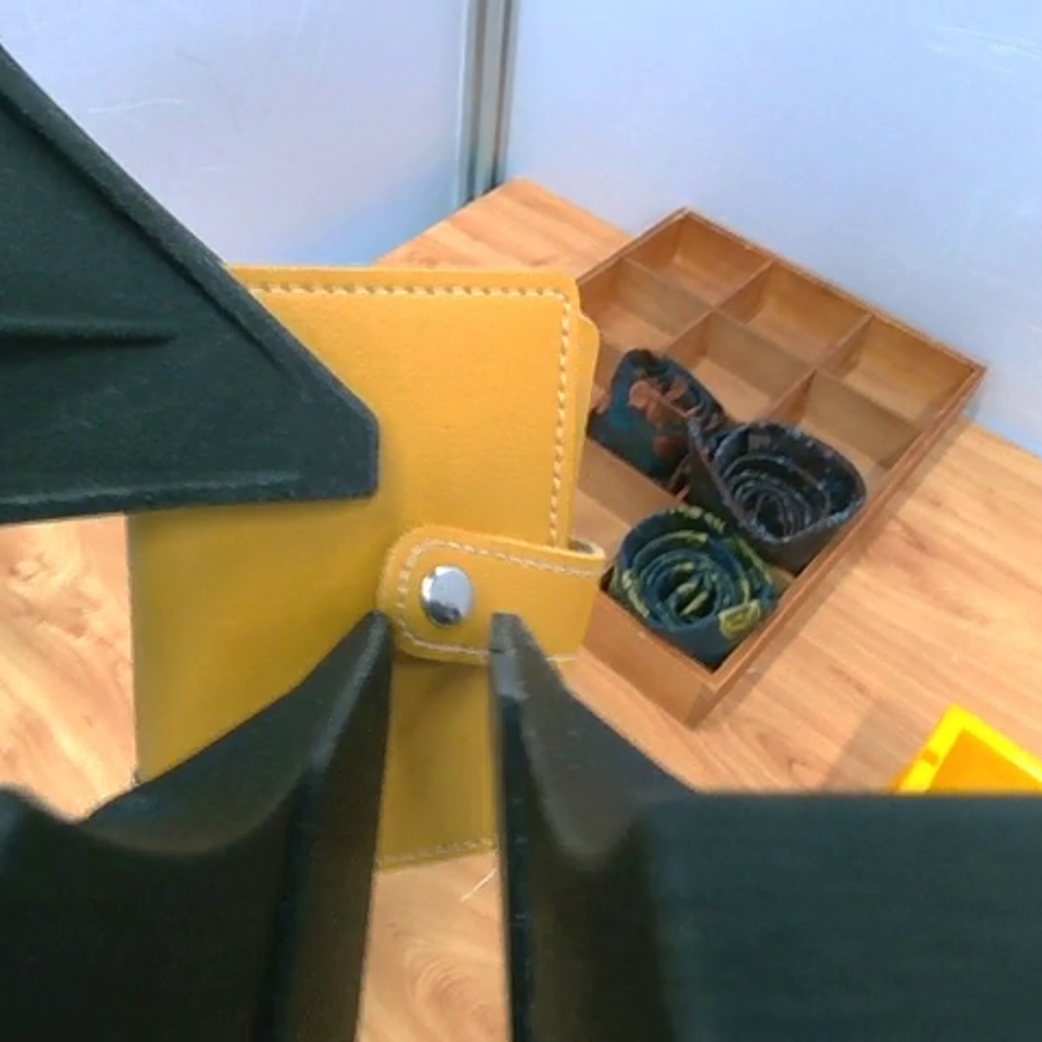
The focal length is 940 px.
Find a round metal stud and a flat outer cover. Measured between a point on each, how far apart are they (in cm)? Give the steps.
Round metal stud: pixel (448, 593), depth: about 14.2 cm
Flat outer cover: pixel (437, 413), depth: about 14.3 cm
Offset across the image: about 2.7 cm
Depth offset = 14.3 - 14.2 = 0.1 cm
Total distance = sqrt(offset across the image^2 + depth offset^2) = sqrt(2.7^2 + 0.1^2) = 2.7 cm
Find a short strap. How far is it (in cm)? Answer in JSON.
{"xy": [524, 587], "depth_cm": 14.9}
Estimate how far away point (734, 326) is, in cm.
66.8
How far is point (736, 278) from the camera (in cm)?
73.0
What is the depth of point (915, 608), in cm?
57.1
